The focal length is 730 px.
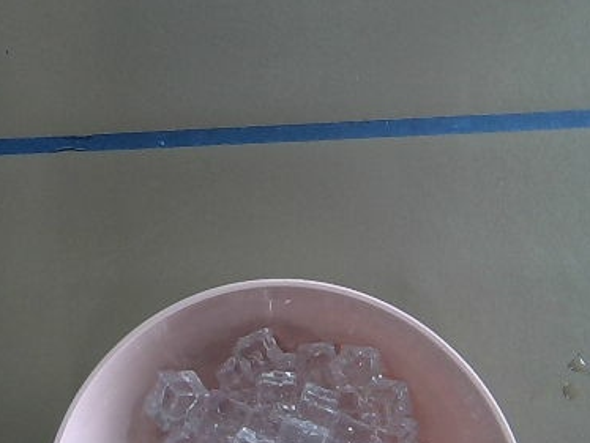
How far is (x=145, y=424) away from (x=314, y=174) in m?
0.167

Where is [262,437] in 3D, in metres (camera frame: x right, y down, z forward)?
(-0.016, 0.105, 0.350)

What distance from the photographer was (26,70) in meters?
0.427

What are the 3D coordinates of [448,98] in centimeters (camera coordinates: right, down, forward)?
(8.6, -6.9, 42.9)

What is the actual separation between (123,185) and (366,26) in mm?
167

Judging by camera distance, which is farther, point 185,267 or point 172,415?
point 185,267

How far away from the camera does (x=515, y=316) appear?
0.408m

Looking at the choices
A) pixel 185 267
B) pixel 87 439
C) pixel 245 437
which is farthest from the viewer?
pixel 185 267

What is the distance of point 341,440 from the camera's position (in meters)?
0.352

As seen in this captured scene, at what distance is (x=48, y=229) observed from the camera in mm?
411

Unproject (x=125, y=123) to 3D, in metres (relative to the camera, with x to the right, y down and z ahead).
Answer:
(-0.099, -0.057, 0.423)

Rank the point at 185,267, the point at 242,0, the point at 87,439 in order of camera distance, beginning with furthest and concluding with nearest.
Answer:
the point at 242,0, the point at 185,267, the point at 87,439

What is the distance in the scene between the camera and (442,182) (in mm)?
421

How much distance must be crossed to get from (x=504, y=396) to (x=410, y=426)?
2.65 inches

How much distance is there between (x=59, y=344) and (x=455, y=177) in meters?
0.242

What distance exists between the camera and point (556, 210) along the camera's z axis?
419 millimetres

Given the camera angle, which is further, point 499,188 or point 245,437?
point 499,188

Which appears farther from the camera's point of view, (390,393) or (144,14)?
(144,14)

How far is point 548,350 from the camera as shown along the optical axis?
0.405 m

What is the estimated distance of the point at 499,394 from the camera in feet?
1.316

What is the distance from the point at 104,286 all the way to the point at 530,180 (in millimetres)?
245

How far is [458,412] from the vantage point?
1.083 feet

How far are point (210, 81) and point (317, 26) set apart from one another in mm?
70
